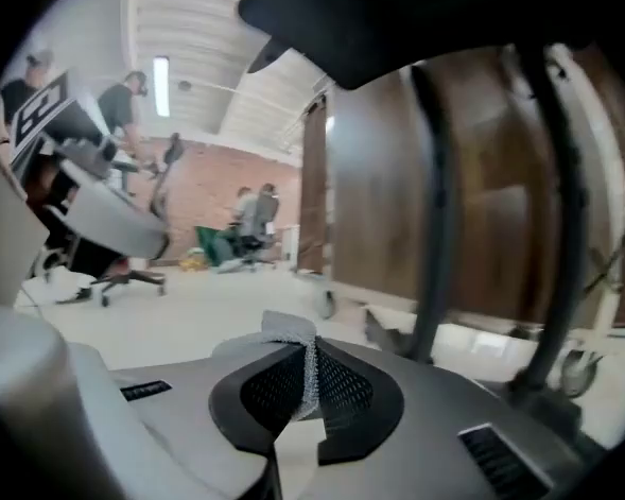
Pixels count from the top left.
[request] What is the distance between the camera and point 375,295? Report lengths in centimeters.
[reply] I'd estimate 42.9 centimetres.
[request] What is the distance between the camera and point 207,213? Report lengths in centimeters.
[reply] I'd estimate 279.4 centimetres.
[request] What is the distance between the camera and point 176,209? Report lengths in centimeters.
[reply] I'd estimate 241.3 centimetres.
[request] What is the distance between the camera and point 384,245? Report lengths in centimeters.
[reply] I'd estimate 40.7 centimetres.
[request] What is the distance between the camera and point 418,165? Report lengths in centimeters.
[reply] I'd estimate 32.2 centimetres.
